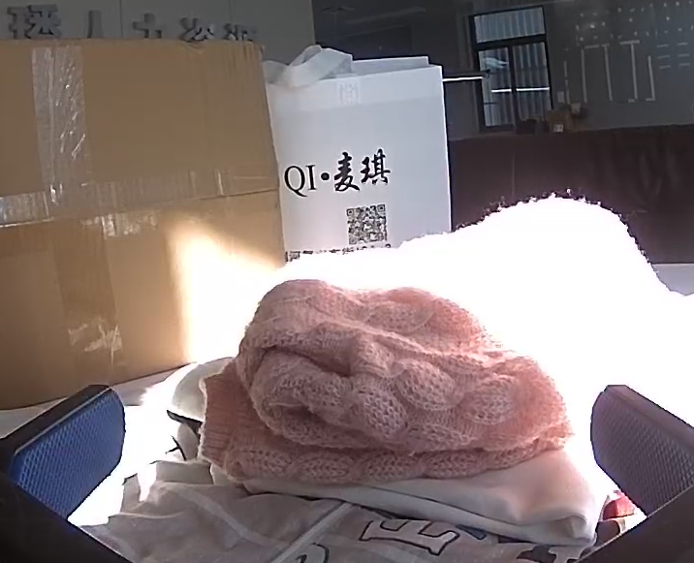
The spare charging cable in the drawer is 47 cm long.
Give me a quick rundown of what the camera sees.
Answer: A pile of clothes sits on a surface between two blue gripper pads, with a pink knit item on top. Behind it are a cardboard box on the left and a white bag with printed lettering. Strong sunlight washes out much of the right side.
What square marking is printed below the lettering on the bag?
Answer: It's a black and white QR code.
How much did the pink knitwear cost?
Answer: Can't tell from the photo.
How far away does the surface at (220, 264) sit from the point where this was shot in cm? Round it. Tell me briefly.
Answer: Looks like 60 centimeters.
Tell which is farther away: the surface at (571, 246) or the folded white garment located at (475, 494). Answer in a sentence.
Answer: The surface at (571, 246) sits farther back.
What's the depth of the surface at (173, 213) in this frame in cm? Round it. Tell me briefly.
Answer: About 57 centimeters from the camera.
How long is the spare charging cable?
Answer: 47 cm
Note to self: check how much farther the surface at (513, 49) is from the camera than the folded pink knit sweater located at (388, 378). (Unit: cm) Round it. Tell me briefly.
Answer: 509 centimeters more distance.
